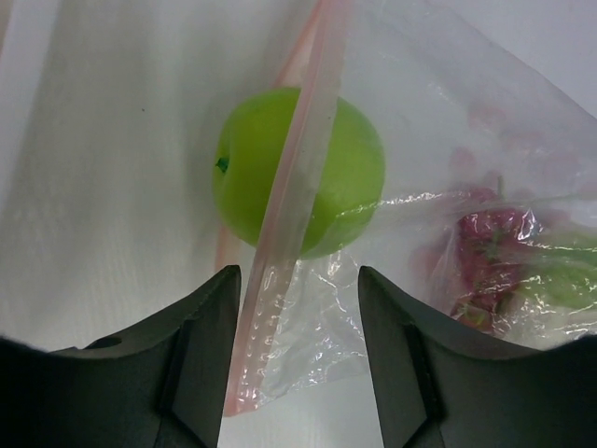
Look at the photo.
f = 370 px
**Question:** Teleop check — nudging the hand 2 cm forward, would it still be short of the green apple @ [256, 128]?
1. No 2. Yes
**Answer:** 2

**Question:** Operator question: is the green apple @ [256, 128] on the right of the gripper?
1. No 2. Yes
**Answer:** 1

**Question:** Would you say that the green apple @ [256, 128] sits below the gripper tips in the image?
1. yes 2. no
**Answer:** 2

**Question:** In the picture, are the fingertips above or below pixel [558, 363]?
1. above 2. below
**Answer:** 1

